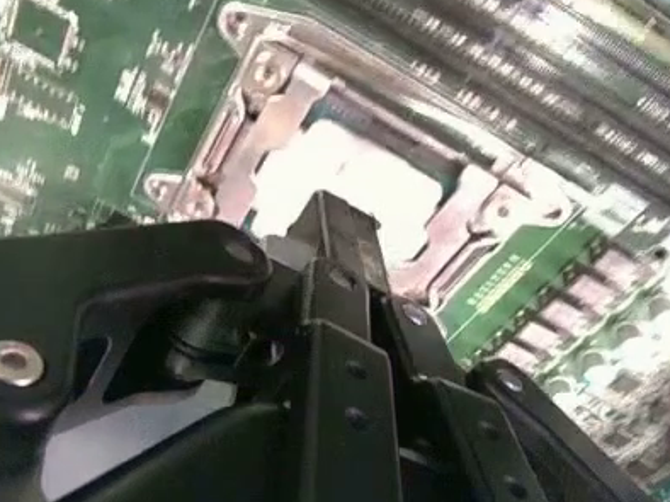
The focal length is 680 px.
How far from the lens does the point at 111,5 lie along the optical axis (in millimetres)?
169

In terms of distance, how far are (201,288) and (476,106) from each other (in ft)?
0.323

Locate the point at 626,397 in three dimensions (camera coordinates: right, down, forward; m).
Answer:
(0.093, 0.047, 0.221)

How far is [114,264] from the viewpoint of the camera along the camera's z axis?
91 millimetres

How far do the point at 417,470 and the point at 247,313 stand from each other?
3.6cm

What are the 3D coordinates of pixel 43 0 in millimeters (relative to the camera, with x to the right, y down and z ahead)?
(-76, -65, 171)

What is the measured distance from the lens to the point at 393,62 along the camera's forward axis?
6.54 inches

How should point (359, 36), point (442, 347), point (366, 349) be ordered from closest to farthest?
point (366, 349) → point (442, 347) → point (359, 36)

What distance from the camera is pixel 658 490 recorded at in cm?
24.3

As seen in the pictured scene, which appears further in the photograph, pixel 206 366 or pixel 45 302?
pixel 206 366

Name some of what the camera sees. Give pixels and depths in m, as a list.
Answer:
- cpu (385, 186): 0.179 m

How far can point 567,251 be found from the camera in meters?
0.192

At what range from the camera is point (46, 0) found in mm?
171

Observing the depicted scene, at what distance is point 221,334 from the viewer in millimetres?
107

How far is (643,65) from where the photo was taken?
0.159 metres

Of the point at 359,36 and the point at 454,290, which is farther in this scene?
the point at 454,290

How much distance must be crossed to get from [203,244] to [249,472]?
0.042 metres

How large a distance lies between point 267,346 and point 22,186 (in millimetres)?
133
